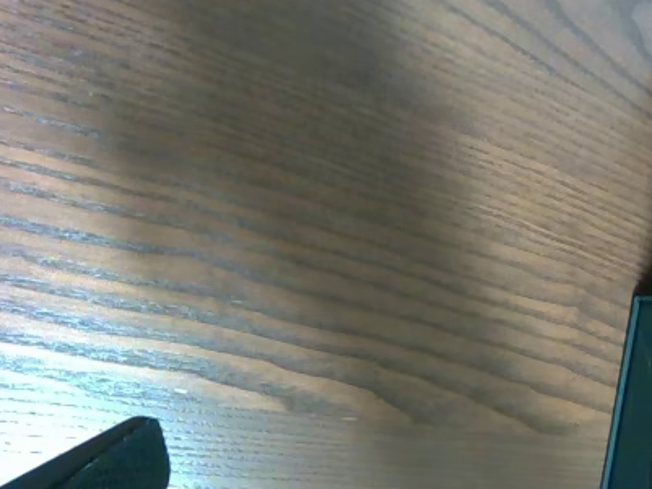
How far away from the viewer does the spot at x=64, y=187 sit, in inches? ~8.0in.
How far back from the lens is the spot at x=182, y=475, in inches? ~8.3in.
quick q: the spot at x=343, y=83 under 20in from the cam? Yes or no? Yes.
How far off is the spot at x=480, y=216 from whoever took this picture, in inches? ~10.1in.
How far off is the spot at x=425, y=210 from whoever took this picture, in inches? ~9.7in.
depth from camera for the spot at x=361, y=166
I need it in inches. ~9.4in.
